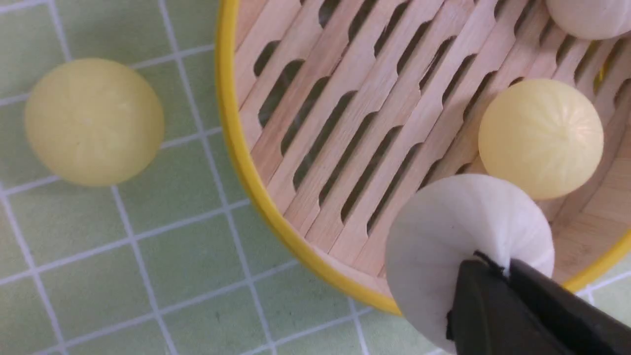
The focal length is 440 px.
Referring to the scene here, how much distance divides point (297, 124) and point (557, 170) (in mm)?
123

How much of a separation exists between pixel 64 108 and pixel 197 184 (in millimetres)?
70

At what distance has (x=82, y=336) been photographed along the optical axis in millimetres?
230

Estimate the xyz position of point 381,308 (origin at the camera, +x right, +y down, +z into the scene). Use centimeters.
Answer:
(2.7, 5.3, 18.9)

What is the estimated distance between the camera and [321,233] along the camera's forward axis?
21.7 cm

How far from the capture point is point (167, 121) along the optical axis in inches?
8.96

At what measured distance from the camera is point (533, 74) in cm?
23.6

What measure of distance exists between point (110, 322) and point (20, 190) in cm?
8.0

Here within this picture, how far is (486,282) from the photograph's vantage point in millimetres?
99

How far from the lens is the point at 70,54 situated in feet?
0.710

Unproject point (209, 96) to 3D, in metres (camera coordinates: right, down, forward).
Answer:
(-0.056, -0.045, 0.231)

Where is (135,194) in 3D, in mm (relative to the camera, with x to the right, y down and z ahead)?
(-93, 6, 228)

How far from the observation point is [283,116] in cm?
21.1

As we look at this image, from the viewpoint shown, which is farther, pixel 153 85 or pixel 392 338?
pixel 392 338

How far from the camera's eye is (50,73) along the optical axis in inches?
7.63

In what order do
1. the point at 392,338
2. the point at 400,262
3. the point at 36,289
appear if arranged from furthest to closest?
1. the point at 392,338
2. the point at 36,289
3. the point at 400,262

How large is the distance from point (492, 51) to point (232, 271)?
0.586 feet

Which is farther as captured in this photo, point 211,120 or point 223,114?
point 211,120

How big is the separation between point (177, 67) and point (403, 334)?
0.195 m

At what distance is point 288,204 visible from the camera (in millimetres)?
214

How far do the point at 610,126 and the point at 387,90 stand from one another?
0.123 meters

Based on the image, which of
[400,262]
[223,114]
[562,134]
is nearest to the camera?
[400,262]

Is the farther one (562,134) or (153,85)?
(153,85)
